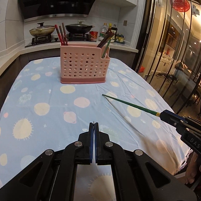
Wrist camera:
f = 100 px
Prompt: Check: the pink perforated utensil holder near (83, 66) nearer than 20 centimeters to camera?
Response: no

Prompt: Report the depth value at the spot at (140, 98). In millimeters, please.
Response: around 362 millimeters

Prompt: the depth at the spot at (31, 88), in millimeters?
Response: around 285 millimeters

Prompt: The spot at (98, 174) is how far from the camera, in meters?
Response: around 0.148 meters

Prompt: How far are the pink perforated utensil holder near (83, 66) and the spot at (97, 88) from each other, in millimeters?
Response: around 97 millimeters

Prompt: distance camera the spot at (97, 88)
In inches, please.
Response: around 13.8 inches

